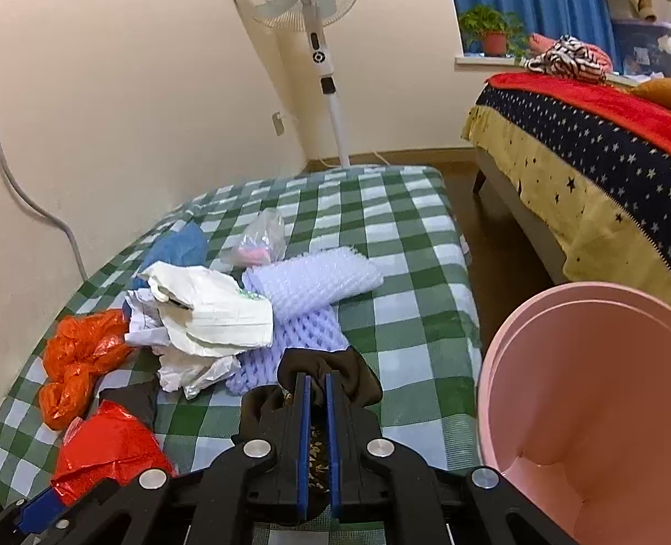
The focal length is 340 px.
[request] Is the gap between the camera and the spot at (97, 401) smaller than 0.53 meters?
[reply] yes
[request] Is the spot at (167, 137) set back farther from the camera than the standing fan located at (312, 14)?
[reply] no
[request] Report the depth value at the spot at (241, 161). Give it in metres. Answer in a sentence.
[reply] I'd say 0.911 meters.
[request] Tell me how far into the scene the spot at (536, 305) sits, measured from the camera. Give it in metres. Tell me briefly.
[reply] 0.236 meters.
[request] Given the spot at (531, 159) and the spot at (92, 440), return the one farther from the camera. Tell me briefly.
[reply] Looks like the spot at (531, 159).
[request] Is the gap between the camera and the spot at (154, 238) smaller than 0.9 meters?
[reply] yes
